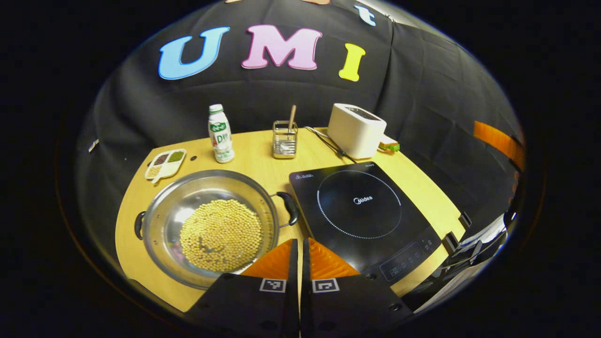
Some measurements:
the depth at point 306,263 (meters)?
0.092 m.

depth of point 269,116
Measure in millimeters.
666 mm.

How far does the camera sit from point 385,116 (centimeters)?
76.9 cm.

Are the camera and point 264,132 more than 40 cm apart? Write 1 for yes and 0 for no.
1

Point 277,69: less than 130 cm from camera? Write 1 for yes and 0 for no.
1

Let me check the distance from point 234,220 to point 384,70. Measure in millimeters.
1194 mm.

